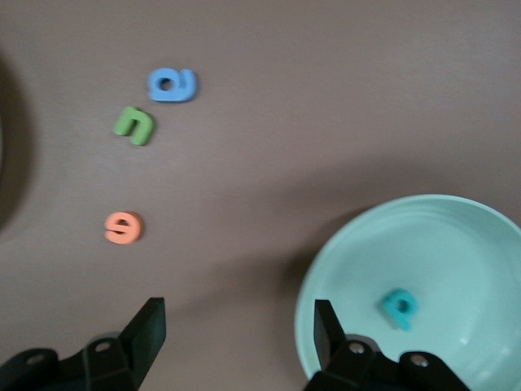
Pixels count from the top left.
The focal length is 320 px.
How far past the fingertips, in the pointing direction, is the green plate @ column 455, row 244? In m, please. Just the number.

0.092

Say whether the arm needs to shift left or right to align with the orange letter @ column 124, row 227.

left

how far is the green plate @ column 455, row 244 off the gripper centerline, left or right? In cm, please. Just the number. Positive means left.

-16.9

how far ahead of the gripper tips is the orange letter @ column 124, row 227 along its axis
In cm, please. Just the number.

8.7

